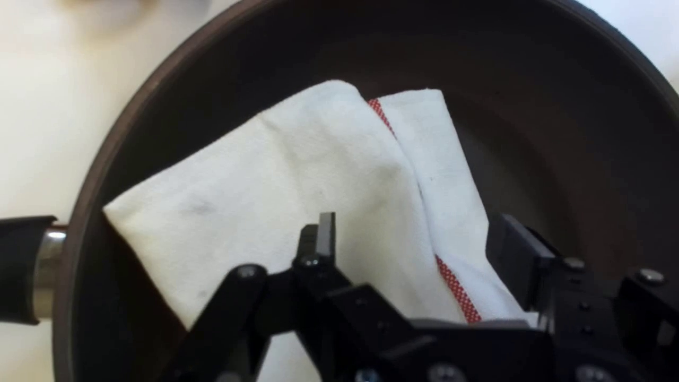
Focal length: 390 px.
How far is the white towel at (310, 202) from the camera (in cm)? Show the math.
Physical span ≈ 17.9 cm
Opposite edges: (105, 207), (479, 199)
Span in pixels = √((479 − 105)² + (207 − 199)²) = 374 px
Depth = focal length × physical span ÷ span in pixels = 390 × 17.9 ÷ 374 = 18.7 cm
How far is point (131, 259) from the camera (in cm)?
17.8
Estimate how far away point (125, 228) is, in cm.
16.5
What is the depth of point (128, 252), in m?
0.18
